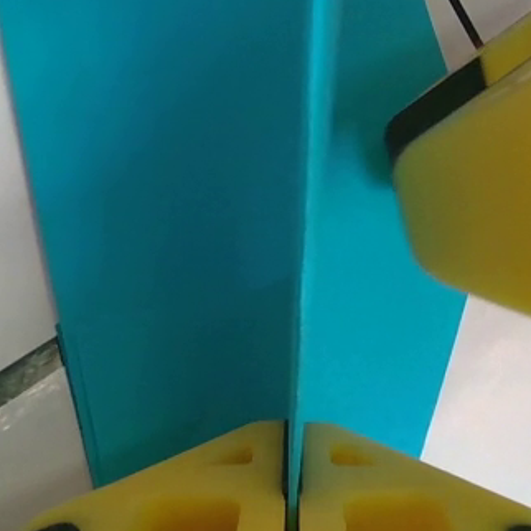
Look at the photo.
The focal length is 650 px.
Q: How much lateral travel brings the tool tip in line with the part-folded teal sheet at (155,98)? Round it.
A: left: 2 centimeters
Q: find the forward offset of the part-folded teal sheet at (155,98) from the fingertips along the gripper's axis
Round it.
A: 4 centimeters
